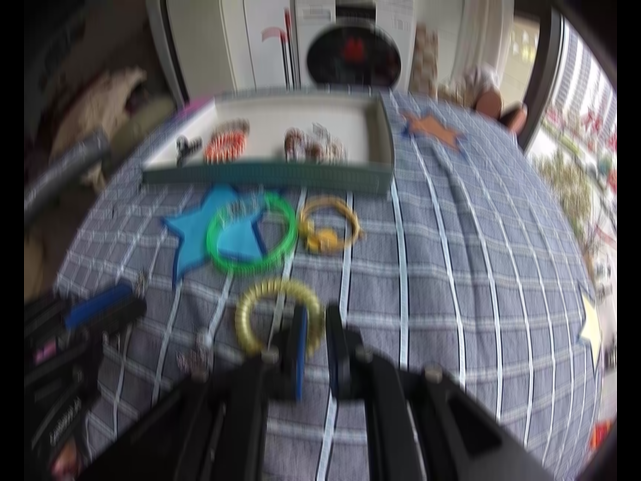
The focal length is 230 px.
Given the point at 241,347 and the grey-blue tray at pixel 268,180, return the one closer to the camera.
The point at 241,347
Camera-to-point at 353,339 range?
3.5 in
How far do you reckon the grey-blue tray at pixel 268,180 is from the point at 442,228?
6.6 in
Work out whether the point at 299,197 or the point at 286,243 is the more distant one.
The point at 299,197
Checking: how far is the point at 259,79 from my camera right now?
39.4 in
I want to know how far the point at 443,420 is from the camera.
1.7 in
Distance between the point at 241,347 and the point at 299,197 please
5.4 in
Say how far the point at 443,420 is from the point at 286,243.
5.6 in
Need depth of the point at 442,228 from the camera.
7.1 in
